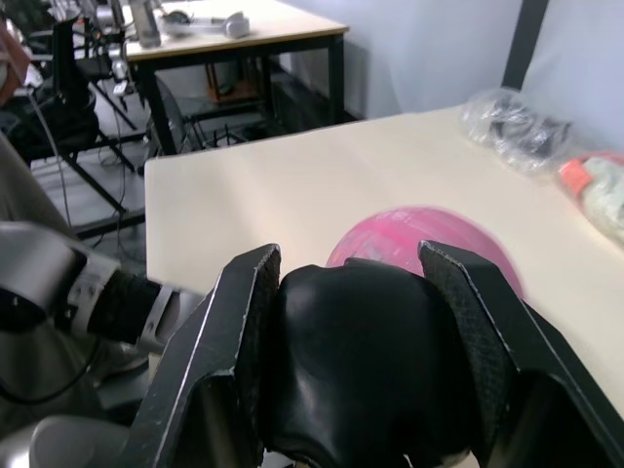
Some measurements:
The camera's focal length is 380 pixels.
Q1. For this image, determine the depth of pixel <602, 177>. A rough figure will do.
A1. Approx. 22 inches.

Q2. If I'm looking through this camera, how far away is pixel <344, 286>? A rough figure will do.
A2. Approx. 3 inches.

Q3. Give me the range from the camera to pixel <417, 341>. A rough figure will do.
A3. Approx. 3 inches.

